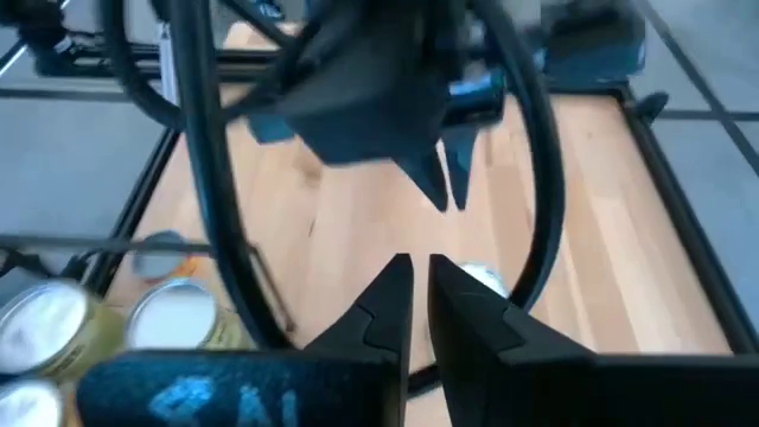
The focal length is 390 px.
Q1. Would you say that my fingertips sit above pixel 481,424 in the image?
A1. yes

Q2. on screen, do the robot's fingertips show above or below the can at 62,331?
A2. above

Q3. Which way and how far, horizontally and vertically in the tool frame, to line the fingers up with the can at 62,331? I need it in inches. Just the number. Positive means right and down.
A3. [-9.8, 5.1]

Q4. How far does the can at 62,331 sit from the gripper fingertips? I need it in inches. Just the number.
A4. 12.3

